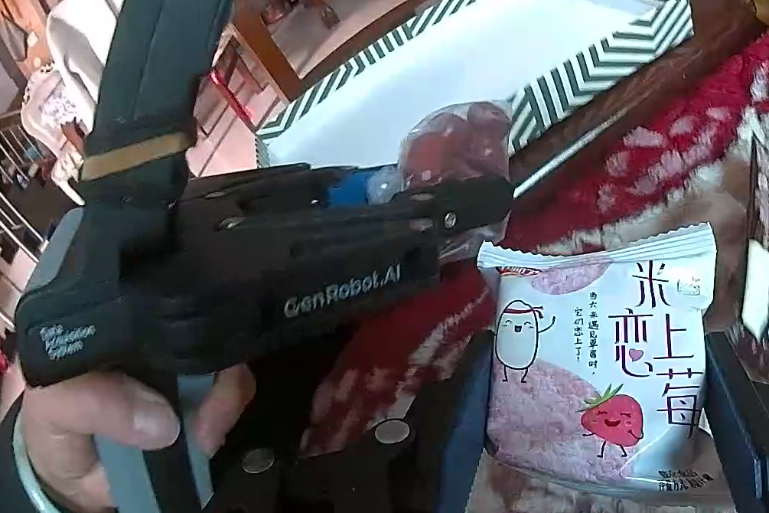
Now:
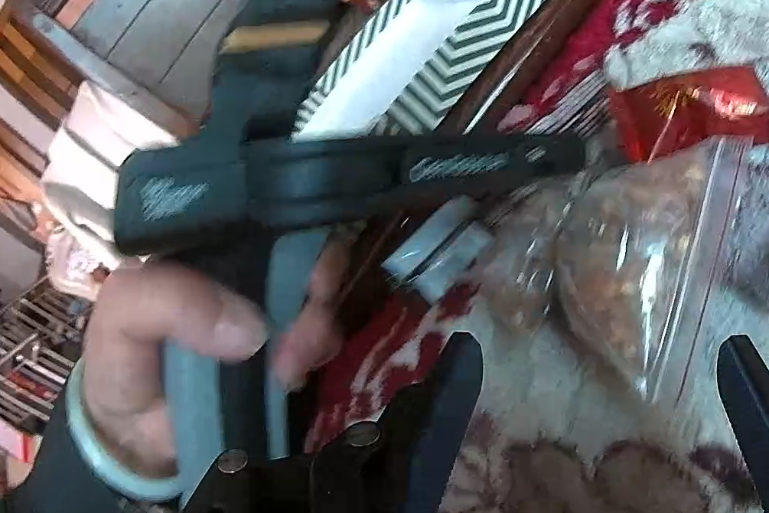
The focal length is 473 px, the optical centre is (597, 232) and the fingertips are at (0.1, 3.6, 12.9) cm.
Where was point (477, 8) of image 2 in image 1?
[635, 22]
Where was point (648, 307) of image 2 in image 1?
out of view
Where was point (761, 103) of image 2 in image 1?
out of view
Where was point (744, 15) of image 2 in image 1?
out of view
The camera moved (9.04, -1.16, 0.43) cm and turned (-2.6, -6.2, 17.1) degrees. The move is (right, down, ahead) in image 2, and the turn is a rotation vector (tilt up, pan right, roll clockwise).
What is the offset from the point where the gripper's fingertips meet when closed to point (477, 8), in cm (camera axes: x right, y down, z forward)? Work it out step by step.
Match in image 1: (635, 22)
Lens distortion: too large to triangulate
Estimated depth ≈ 27.5 cm
Right of the camera ≈ -7.8 cm
Down from the camera ≈ -14.5 cm
Offset = (right, down, depth) − fingertips = (-7.8, -14.5, 27.5) − (0.1, 3.6, 12.9) = (-7.9, -18.1, 14.6) cm
Between the fingers? no
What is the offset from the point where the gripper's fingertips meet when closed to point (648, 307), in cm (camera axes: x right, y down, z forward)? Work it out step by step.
Match in image 1: out of view, so can't triangulate
Estimated depth ≈ 14.7 cm
Right of the camera = (x − centre x) × depth / focal length = (648 − 597) × 14.7 / 473 = 1.6 cm
Down from the camera = (y − centre y) × depth / focal length = (307 − 232) × 14.7 / 473 = 2.3 cm
Offset = (right, down, depth) − fingertips = (1.6, 2.3, 14.7) − (0.1, 3.6, 12.9) = (1.5, -1.3, 1.8) cm
Between the fingers? no
